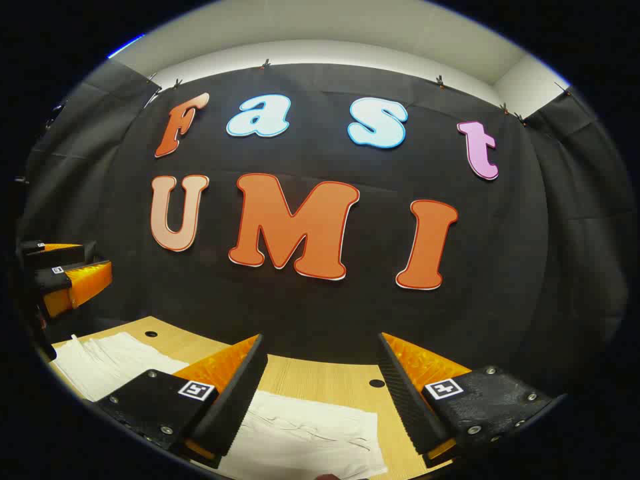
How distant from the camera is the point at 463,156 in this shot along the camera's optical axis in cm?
54.1

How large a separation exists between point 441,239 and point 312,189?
15.92 inches

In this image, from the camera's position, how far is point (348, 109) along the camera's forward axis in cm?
55.4

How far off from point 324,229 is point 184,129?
0.679 meters

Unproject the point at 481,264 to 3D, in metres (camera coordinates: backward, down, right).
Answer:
(-0.545, 0.085, 0.526)

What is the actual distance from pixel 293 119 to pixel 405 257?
57.4 cm

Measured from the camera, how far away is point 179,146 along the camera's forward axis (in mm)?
573

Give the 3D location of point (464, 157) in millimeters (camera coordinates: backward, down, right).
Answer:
(-541, -317, 480)

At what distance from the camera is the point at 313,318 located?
1.959 feet

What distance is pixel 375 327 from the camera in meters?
0.593

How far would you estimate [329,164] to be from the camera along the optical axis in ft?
1.840

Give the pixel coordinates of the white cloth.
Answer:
[104, 360]

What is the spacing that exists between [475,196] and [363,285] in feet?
1.611

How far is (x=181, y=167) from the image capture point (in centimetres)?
57.9

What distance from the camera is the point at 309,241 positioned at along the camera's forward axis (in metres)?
0.569

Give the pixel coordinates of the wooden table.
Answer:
(318, 380)
